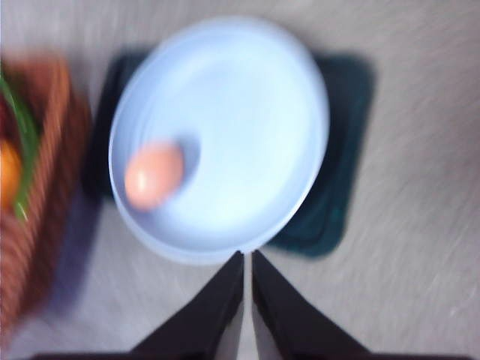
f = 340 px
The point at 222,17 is 0 cm above the table.
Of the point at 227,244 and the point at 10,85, the point at 227,244 is lower.
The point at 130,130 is 2 cm above the table.
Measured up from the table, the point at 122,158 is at 2 cm.
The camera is 26 cm above the table.
